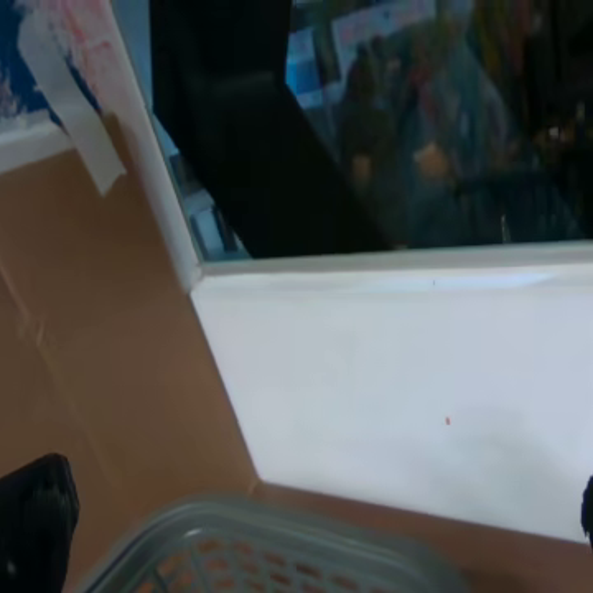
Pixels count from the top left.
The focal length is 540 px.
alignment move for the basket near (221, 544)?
left 3.6 inches / down 12.9 inches
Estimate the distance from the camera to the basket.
18.3 inches
